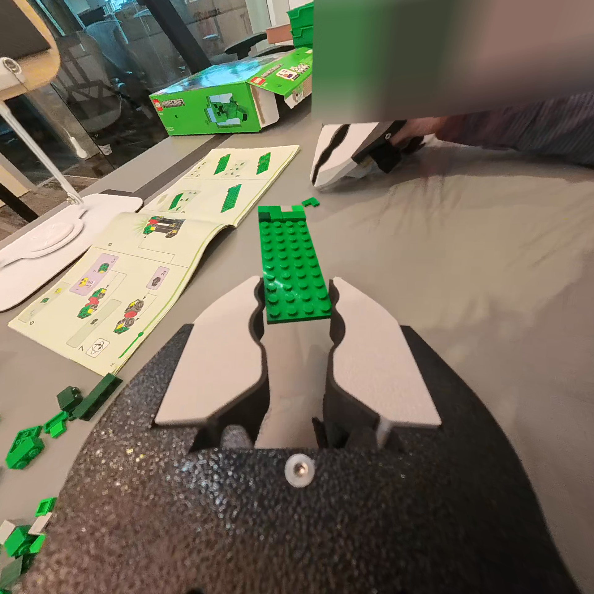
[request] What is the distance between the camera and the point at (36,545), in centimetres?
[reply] Estimated at 13.3 centimetres.
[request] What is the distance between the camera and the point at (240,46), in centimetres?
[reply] Estimated at 119.3 centimetres.
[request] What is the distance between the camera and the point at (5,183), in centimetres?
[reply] Estimated at 255.5 centimetres.
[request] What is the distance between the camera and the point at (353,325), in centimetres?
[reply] Estimated at 9.4 centimetres.
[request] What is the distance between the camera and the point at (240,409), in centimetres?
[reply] Estimated at 6.7 centimetres.
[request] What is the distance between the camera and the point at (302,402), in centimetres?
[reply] Estimated at 15.8 centimetres.
